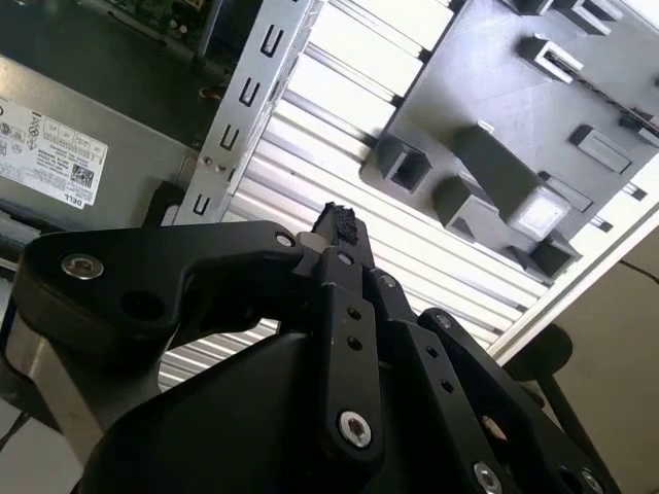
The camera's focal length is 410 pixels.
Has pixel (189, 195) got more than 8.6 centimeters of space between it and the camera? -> yes
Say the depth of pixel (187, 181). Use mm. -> It's about 205 millimeters away.
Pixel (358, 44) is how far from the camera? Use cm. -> 31.4 centimeters, roughly.
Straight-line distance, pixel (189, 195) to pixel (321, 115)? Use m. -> My estimate is 0.181 meters.
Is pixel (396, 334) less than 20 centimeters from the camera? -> yes
